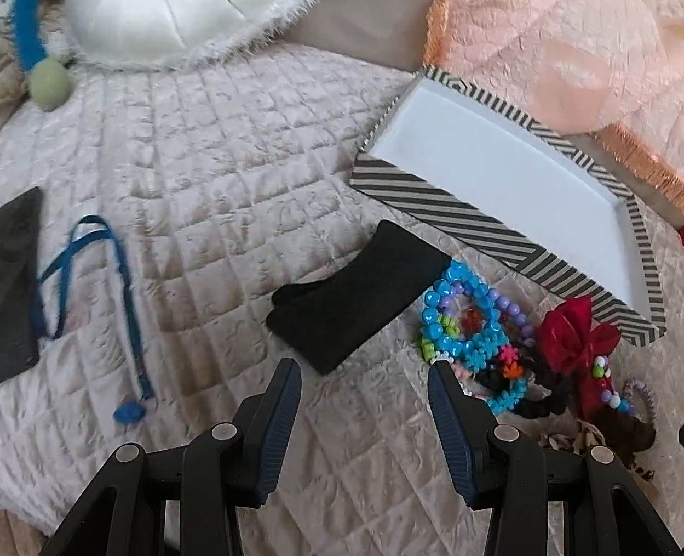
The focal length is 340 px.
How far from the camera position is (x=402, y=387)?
17.9cm

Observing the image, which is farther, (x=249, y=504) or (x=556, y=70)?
(x=556, y=70)

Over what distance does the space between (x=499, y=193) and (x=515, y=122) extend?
0.142 meters

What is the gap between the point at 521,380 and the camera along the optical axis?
0.172m

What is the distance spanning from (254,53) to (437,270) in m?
0.370

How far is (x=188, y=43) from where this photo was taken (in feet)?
0.913

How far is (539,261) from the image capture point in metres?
0.221

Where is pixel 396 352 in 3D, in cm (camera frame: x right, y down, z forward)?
(3.1, 4.3, 19.0)

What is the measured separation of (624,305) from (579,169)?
0.222m

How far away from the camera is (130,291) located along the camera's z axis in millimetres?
165

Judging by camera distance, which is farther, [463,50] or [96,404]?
[463,50]

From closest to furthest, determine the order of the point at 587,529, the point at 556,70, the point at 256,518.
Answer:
the point at 587,529, the point at 256,518, the point at 556,70

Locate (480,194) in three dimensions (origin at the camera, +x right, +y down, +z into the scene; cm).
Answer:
(12.3, -7.5, 27.8)

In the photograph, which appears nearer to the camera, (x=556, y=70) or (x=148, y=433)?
(x=148, y=433)

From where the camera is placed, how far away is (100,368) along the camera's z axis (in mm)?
150

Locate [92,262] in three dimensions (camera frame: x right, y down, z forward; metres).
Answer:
(-0.165, -0.012, 0.179)

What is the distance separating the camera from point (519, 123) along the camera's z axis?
13.45 inches

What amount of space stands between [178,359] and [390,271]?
0.124 metres

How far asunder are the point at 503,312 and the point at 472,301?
0.023 meters

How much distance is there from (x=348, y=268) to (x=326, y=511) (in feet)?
0.415

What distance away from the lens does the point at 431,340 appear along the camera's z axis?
18.1 cm

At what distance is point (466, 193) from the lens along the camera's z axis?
0.274 meters

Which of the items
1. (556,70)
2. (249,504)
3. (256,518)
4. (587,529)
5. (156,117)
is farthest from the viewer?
(556,70)
